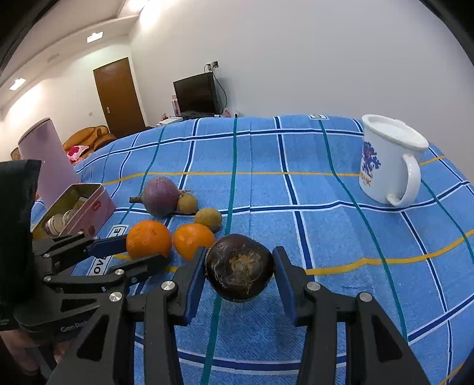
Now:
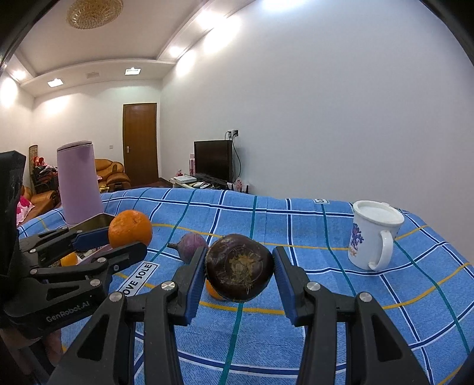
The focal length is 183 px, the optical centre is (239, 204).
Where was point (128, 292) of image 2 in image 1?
[98, 268]
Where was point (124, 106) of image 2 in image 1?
[94, 71]
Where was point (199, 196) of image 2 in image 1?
[169, 131]
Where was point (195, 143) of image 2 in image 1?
[175, 83]
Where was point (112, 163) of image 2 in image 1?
[95, 129]
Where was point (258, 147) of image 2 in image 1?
[241, 73]
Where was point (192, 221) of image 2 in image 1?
[163, 163]
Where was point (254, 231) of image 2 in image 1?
[238, 158]
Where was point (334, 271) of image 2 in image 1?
[345, 206]
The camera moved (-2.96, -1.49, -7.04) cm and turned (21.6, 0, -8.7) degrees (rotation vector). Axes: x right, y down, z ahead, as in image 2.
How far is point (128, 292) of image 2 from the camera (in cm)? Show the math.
In image 1: (98, 268)
Lens distortion: too large to triangulate
Depth by eye: about 19.2 cm
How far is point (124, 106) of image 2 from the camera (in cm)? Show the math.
In image 1: (94, 71)
Lens distortion: too large to triangulate
Depth by eye: about 320.7 cm
